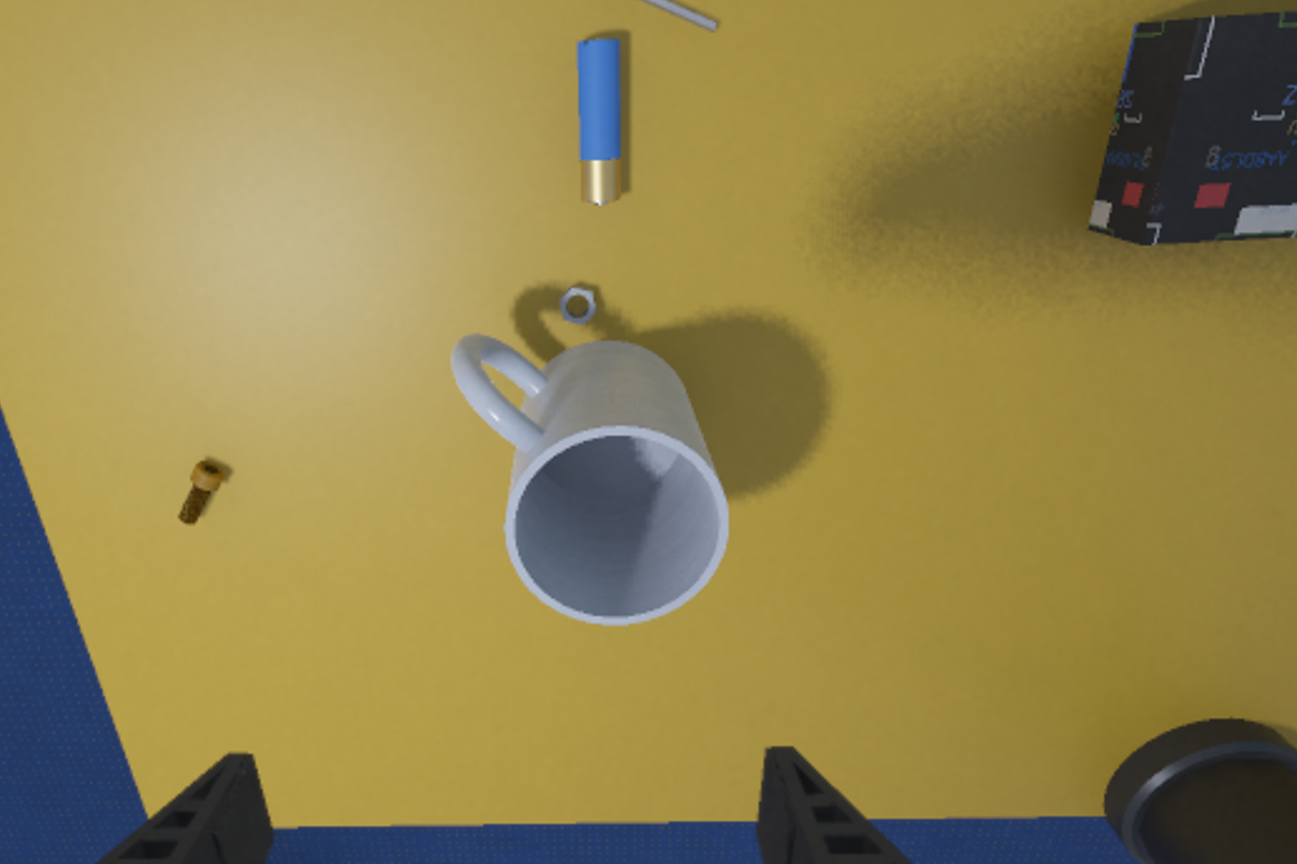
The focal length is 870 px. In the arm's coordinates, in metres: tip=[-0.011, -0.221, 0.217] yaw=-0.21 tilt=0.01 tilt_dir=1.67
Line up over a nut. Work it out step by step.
Nut: pixel (577, 316)
Where the gripper would land: (548, 329)
Offset right in the picture: about 0.011 m
Offset up in the picture: about 0.005 m
Picture right, in the arm's axes = (cos(yaw), sin(yaw)) = (cos(-0.21), sin(-0.21)) = (0.978, -0.208)
Picture up, in the arm's axes = (-sin(yaw), cos(yaw)) = (0.208, 0.978)
Move = offset right * picture right + offset up * picture up = 0.011 * (0.978, -0.208) + 0.005 * (0.208, 0.978) = (0.012, 0.003) m
New position = tip + move = (-0.011, -0.221) + (0.012, 0.003) = (0.001, -0.218) m
Distance to move = sqrt(0.012^2 + 0.003^2) = 0.012 m
Lined up before moving (within 0.02 m)? 0.012 < 0.02, so yes
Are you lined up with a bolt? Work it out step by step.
Bolt: pixel (201, 489)
Where the gripper would land: (548, 329)
Offset right in the picture: about -0.150 m
Offset up in the picture: about -0.061 m
Picture right, in the arm's axes = (cos(yaw), sin(yaw)) = (cos(-0.21), sin(-0.21)) = (0.978, -0.208)
Picture up, in the arm's axes = (-sin(yaw), cos(yaw)) = (0.208, 0.978)
Move = offset right * picture right + offset up * picture up = -0.150 * (0.978, -0.208) + (-0.061) * (0.208, 0.978) = (-0.159, -0.028) m
New position = tip + move = (-0.011, -0.221) + (-0.159, -0.028) = (-0.170, -0.249) m
Distance to move = sqrt((-0.159)^2 + (-0.028)^2) = 0.161 m
Lined up (within 0.02 m)? 0.161 >= 0.02, so no
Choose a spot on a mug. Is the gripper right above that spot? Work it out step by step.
Mug: pixel (604, 494)
Where the gripper would land: (548, 329)
Offset right in the picture: about 0.021 m
Offset up in the picture: about -0.071 m
Picture right, in the arm's axes = (cos(yaw), sin(yaw)) = (cos(-0.21), sin(-0.21)) = (0.978, -0.208)
Picture up, in the arm's axes = (-sin(yaw), cos(yaw)) = (0.208, 0.978)
Move = offset right * picture right + offset up * picture up = 0.021 * (0.978, -0.208) + (-0.071) * (0.208, 0.978) = (0.006, -0.074) m
New position = tip + move = (-0.011, -0.221) + (0.006, -0.074) = (-0.005, -0.295) m
Distance to move = sqrt(0.006^2 + (-0.074)^2) = 0.074 m
Lined up (within 0.02 m)? 0.074 >= 0.02, so no
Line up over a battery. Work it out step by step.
Battery: pixel (599, 118)
Where the gripper would land: (548, 329)
Offset right in the picture: about 0.021 m
Offset up in the picture: about 0.074 m
Picture right, in the arm's axes = (cos(yaw), sin(yaw)) = (cos(-0.21), sin(-0.21)) = (0.978, -0.208)
Picture up, in the arm's axes = (-sin(yaw), cos(yaw)) = (0.208, 0.978)
Move = offset right * picture right + offset up * picture up = 0.021 * (0.978, -0.208) + 0.074 * (0.208, 0.978) = (0.036, 0.068) m
New position = tip + move = (-0.011, -0.221) + (0.036, 0.068) = (0.025, -0.153) m
Distance to move = sqrt(0.036^2 + 0.068^2) = 0.077 m
Lined up before moving (within 0.02 m)? 0.077 >= 0.02, so no
